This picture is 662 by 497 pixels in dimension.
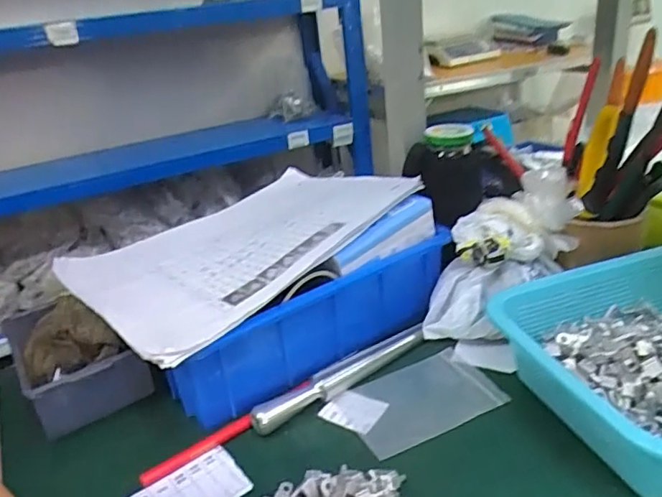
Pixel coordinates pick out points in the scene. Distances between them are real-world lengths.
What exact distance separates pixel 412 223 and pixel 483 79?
1.701 meters

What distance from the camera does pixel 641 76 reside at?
48.2 cm

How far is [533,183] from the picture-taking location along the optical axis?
0.498 meters

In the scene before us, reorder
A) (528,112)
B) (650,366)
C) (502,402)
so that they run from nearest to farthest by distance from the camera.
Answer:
(650,366)
(502,402)
(528,112)

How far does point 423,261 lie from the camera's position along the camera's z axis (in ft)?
1.668

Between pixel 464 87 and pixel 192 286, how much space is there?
70.31 inches

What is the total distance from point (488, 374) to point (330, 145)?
1.636 m

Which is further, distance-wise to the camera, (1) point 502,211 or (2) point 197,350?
(1) point 502,211

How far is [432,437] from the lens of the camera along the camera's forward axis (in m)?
0.414

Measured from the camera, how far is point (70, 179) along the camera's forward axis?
200.0cm

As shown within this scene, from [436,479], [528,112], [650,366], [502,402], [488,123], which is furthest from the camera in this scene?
[528,112]

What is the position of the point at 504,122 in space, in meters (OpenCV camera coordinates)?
(0.646, -0.470, 2.045)

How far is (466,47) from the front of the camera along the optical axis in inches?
76.58

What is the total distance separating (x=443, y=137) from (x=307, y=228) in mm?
156

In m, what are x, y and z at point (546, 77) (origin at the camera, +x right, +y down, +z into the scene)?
(0.898, -0.709, 2.283)

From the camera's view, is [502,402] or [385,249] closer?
[502,402]

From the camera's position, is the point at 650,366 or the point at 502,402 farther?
the point at 502,402

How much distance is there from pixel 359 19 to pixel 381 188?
109.4 centimetres

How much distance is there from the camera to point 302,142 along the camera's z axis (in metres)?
2.029

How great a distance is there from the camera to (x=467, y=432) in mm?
411

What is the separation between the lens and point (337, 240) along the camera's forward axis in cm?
47.0

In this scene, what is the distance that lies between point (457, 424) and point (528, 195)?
0.713 ft

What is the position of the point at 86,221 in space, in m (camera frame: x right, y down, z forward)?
(-0.995, -0.110, 2.233)
